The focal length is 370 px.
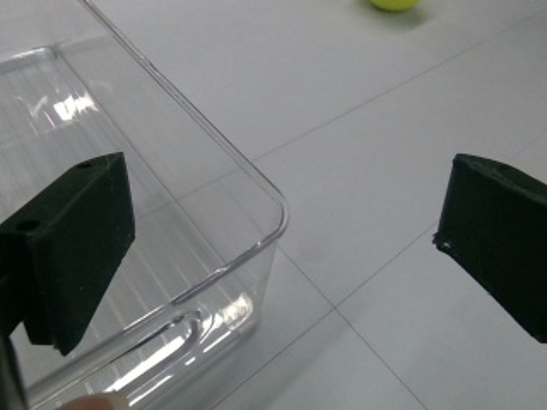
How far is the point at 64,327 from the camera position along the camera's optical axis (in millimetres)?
70

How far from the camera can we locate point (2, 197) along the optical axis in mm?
177

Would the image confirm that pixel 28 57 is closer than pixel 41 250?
No

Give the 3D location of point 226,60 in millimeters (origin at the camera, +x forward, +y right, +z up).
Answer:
(274, -35, 107)

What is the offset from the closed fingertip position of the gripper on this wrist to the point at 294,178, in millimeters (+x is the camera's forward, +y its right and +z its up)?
(102, 10, 10)

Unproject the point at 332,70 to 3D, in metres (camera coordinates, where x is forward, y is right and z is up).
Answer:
(0.280, 0.044, 0.101)

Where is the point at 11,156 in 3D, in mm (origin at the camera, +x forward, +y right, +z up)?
(194, -141, 26)

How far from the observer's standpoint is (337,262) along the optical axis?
0.587 ft

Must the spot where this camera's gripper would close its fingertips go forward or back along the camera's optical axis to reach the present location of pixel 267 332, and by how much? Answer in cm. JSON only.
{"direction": "forward", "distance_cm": 4.6}

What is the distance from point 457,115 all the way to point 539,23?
203 millimetres

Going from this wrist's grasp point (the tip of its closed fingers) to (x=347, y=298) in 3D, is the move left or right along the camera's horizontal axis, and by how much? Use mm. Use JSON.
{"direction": "right", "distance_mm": 32}

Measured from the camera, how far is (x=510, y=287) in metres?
0.08

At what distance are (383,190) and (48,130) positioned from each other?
0.20m

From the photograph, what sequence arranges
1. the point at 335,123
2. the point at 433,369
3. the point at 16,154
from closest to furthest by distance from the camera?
the point at 433,369 → the point at 16,154 → the point at 335,123

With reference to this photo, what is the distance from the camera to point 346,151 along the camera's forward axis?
0.23m

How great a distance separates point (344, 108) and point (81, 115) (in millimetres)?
168

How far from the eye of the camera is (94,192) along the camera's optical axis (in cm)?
8.0

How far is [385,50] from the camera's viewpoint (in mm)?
307

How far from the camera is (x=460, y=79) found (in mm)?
291

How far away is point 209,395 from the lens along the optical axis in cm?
13.7

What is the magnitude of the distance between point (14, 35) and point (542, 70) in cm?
41.8

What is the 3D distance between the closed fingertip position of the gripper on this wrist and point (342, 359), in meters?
0.08

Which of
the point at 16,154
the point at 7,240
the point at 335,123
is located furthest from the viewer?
the point at 335,123

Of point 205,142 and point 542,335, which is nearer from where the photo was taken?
point 542,335

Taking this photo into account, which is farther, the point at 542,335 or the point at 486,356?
the point at 486,356

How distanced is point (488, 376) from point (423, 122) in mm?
162

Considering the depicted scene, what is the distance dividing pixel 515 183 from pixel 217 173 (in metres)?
0.15
